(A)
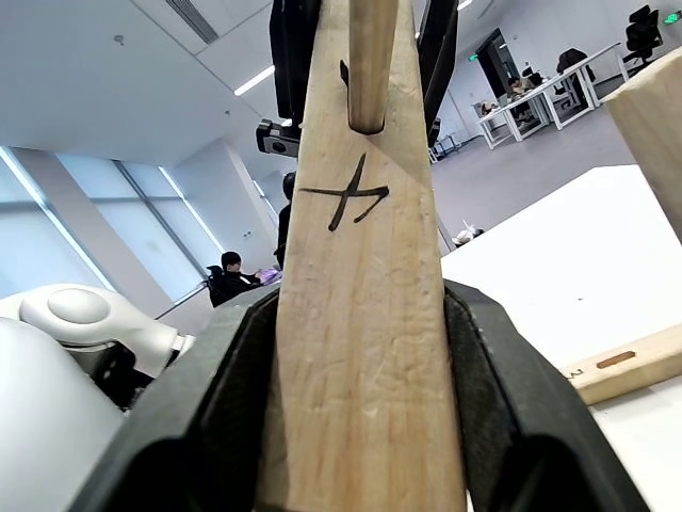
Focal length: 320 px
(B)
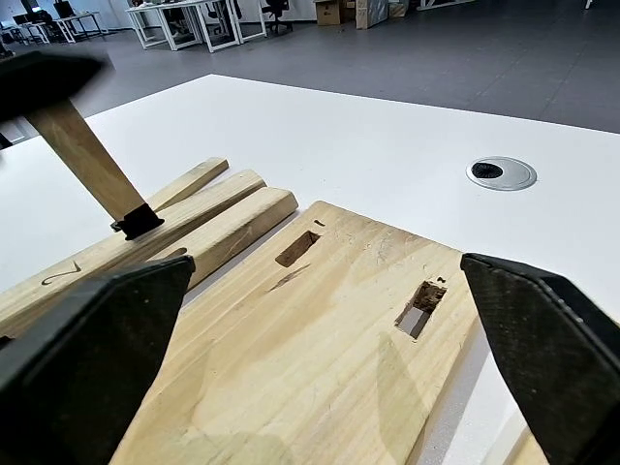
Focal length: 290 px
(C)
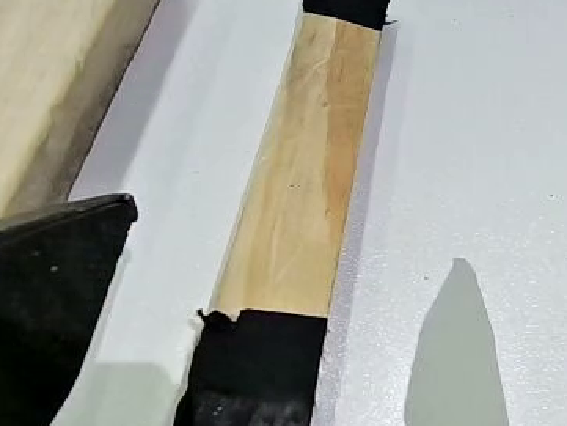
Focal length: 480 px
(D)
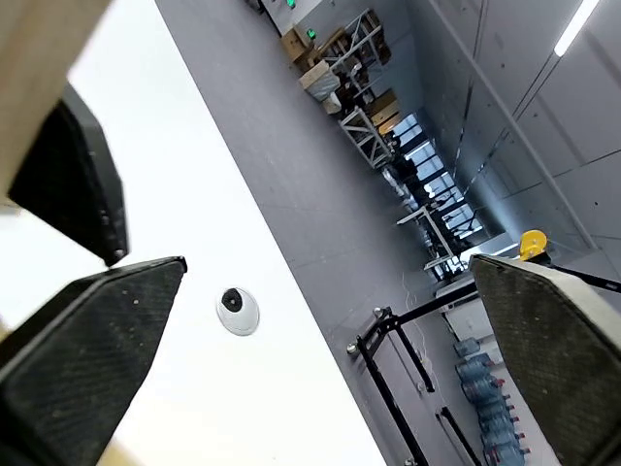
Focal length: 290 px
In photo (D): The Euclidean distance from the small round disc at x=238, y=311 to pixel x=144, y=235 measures twelve centimetres.
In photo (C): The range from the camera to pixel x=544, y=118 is fifteen centimetres.
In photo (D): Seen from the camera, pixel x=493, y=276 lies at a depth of eight centimetres.
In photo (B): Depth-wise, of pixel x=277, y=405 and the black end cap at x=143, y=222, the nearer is pixel x=277, y=405.
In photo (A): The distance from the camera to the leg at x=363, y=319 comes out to eight centimetres.
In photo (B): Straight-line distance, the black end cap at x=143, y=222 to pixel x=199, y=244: six centimetres.
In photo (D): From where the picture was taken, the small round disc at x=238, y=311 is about thirty-one centimetres away.
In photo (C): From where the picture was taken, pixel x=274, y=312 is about eleven centimetres away.
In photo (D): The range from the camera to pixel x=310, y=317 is forty-two centimetres.
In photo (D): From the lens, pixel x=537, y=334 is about seven centimetres away.
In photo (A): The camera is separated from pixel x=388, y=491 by six centimetres.
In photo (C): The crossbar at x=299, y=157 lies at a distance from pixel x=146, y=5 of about eight centimetres.
